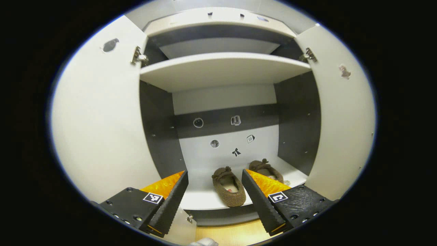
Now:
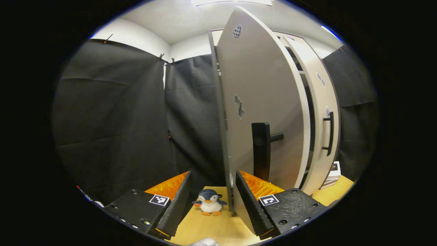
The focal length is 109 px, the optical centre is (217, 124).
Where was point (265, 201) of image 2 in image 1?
on the gripper
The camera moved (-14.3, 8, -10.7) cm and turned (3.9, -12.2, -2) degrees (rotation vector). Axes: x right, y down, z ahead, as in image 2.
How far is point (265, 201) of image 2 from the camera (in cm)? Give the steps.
In image 1: it moves with the camera, so can't triangulate
Depth ≈ 5.9 cm
